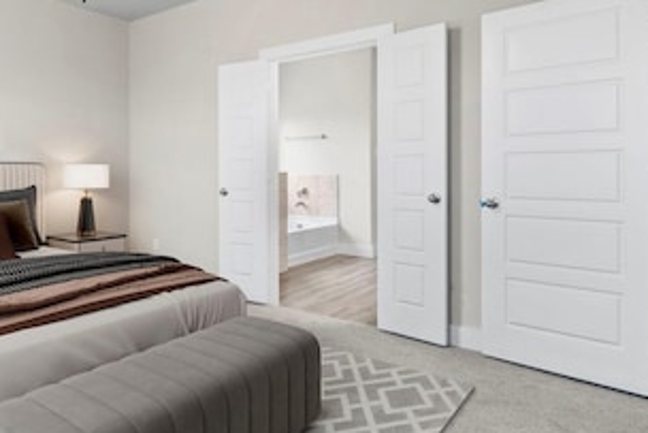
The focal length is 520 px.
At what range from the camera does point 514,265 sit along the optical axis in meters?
3.47

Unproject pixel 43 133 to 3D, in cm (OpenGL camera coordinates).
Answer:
(-248, 74, -416)

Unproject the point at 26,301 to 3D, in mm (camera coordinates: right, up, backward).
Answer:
(-1177, -344, -1878)

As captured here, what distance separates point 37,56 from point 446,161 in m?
3.39

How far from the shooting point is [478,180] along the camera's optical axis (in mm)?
3607

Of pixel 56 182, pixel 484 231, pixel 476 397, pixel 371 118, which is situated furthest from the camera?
pixel 371 118

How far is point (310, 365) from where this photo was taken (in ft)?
7.50

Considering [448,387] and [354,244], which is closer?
[448,387]

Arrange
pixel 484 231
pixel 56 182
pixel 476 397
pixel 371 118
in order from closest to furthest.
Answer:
pixel 476 397 → pixel 484 231 → pixel 56 182 → pixel 371 118

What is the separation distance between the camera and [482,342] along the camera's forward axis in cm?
361

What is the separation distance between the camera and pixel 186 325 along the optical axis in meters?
2.41

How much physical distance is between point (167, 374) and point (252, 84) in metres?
3.10

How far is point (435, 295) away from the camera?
3689 mm

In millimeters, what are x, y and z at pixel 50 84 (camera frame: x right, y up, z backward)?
(-2442, 1186, -4176)

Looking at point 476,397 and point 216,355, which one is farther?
point 476,397

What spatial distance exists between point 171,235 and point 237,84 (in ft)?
5.26

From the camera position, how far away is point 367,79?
702 cm

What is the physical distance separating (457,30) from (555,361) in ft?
6.63

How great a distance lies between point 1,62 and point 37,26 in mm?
507

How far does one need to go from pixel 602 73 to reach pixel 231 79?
2560 mm

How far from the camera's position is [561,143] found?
3.26 m

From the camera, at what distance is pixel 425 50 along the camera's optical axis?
3.61 meters

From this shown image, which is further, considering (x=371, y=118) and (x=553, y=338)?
(x=371, y=118)
